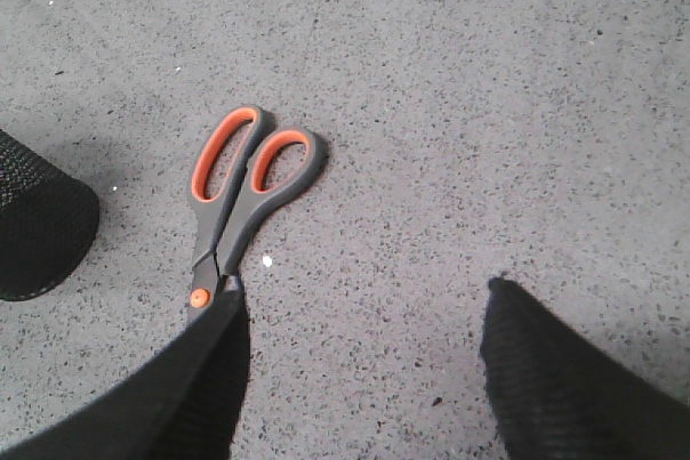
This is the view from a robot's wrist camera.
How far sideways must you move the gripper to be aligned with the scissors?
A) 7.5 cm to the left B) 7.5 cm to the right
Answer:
A
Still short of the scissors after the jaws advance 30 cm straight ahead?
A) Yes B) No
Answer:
B
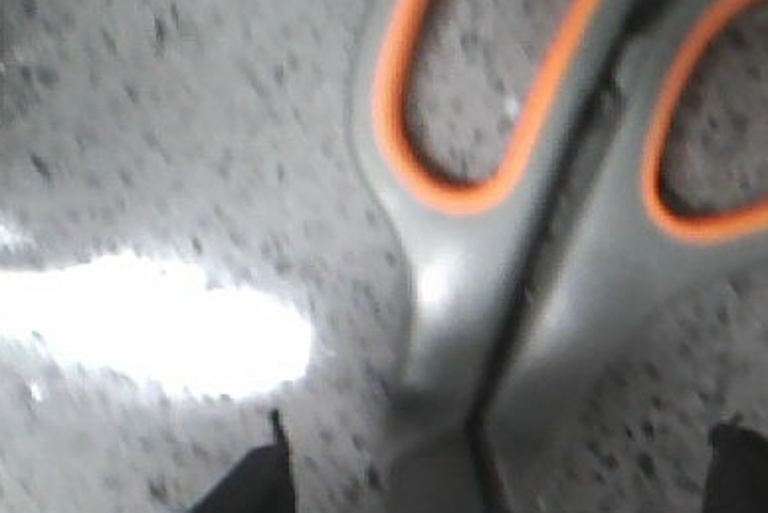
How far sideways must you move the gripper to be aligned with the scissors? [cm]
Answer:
0.1 cm to the left
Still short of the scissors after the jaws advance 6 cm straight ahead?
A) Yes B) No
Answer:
B
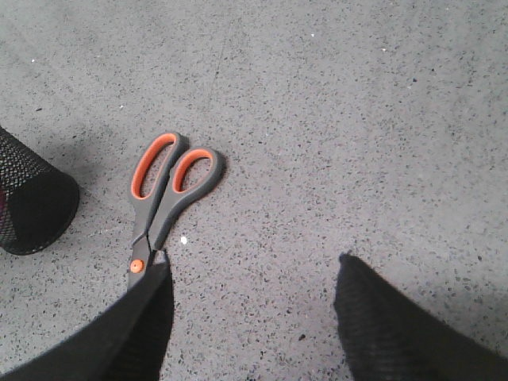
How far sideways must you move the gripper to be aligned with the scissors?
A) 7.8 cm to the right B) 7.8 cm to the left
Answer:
B
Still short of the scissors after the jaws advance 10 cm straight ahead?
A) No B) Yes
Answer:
B
